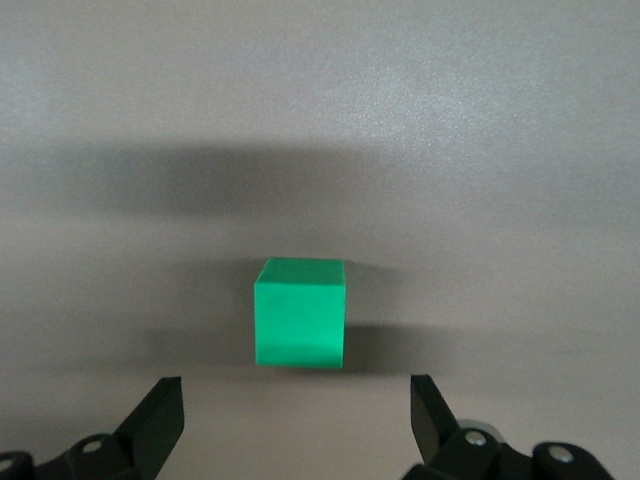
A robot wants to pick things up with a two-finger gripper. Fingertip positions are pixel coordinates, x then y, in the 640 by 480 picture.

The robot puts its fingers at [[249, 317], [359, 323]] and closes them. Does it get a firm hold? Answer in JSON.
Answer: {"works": true}

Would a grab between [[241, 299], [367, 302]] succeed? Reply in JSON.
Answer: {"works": true}

